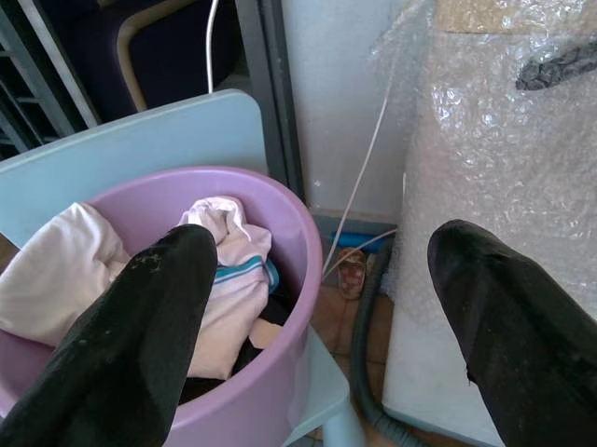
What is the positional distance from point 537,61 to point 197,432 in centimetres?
33.1

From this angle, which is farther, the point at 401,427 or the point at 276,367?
the point at 401,427

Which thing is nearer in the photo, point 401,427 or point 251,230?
point 251,230

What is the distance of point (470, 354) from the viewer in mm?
84

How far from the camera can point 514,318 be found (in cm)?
6.6

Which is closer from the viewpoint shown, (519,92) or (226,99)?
(519,92)

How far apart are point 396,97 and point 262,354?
0.234 meters

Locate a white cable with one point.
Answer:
(367, 159)

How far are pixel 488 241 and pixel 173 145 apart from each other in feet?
1.588

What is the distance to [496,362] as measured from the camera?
7.3cm

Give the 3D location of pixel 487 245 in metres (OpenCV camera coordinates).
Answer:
(0.040, 0.005, 0.082)

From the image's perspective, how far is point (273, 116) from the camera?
91.9 cm

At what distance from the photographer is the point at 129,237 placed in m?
0.488

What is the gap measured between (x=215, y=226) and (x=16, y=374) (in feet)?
0.767

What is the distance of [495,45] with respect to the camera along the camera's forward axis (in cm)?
23.6

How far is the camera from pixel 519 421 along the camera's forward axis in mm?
68

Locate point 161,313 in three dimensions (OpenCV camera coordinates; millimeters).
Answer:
(-24, 16, 66)

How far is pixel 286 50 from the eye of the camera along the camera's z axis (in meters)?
0.849
